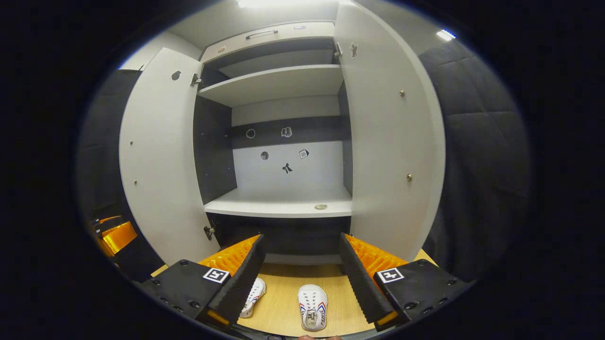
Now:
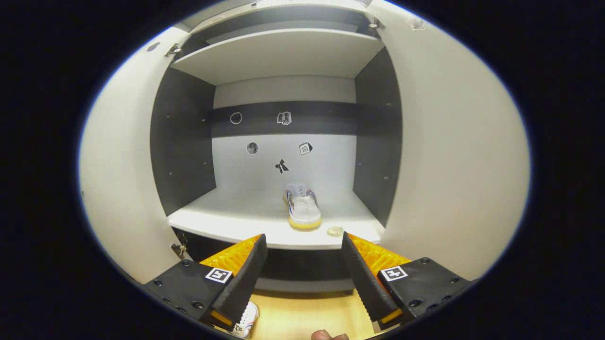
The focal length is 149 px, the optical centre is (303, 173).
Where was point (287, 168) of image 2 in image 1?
[291, 169]
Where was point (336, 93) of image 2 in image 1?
[323, 109]
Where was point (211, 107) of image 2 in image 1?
[230, 125]
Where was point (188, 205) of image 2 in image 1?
[218, 198]
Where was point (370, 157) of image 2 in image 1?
[348, 157]
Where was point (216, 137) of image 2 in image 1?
[236, 148]
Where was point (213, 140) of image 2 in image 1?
[234, 150]
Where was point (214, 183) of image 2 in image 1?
[236, 184]
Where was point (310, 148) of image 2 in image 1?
[307, 153]
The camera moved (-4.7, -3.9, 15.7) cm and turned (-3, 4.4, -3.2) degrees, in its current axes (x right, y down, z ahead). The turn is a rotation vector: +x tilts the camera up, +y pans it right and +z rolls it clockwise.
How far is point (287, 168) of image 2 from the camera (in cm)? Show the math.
In image 1: (291, 169)
Lens distortion: small
Corrected for the turn = (291, 169) rotated by (3, -4.4, 3.2) degrees = (280, 160)
Disparity in y = 160 − 168 = -8 px, too small to triangulate
Depth by eye ≈ 48.3 cm
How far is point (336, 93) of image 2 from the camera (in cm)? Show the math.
In image 1: (323, 109)
Lens distortion: too large to triangulate
Depth by eye ≈ 41.6 cm
